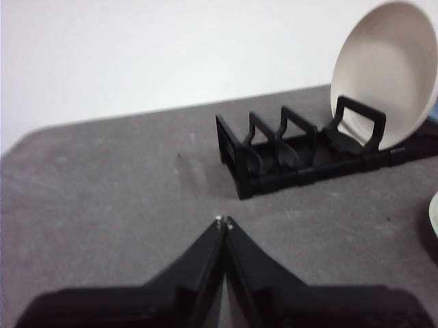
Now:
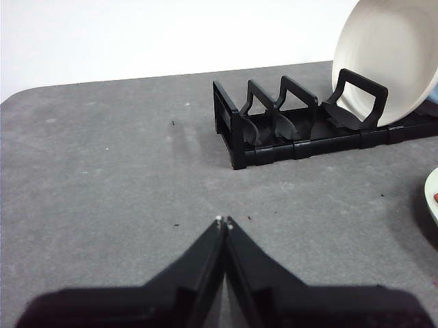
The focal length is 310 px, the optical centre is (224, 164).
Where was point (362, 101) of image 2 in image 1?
[362, 125]
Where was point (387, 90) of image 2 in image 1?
[384, 115]
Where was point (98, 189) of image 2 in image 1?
[109, 226]
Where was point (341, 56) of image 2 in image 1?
[338, 83]
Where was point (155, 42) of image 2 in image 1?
[159, 78]
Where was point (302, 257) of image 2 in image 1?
hidden
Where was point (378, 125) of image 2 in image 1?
[380, 148]
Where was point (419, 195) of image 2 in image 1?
[425, 217]
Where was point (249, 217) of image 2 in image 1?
hidden
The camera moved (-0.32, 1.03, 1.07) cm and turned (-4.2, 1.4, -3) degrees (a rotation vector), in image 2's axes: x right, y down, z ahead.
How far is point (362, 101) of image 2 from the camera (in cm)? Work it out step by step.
In image 1: (362, 125)
Lens distortion: small
Corrected for the turn = (362, 125) rotated by (4.2, -1.4, 3) degrees = (357, 109)
Parallax in y = 109 - 101 = 8 px, too small to triangulate
Depth ≈ 47.0 cm
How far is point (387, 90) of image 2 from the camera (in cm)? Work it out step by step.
In image 1: (384, 115)
Lens distortion: small
Corrected for the turn = (384, 115) rotated by (4.2, -1.4, 3) degrees = (380, 100)
Parallax in y = 100 - 90 = 10 px
Pixels from centre = 100 - 164 = -64 px
Depth = (focal length × move down - pixels from centre × move ahead) / parallax = (310 × 1.03 - (-64) × 1.07) / 10 = (319.3 - (-68.48)) / 10 = 387.78 / 10 = 38.8 cm
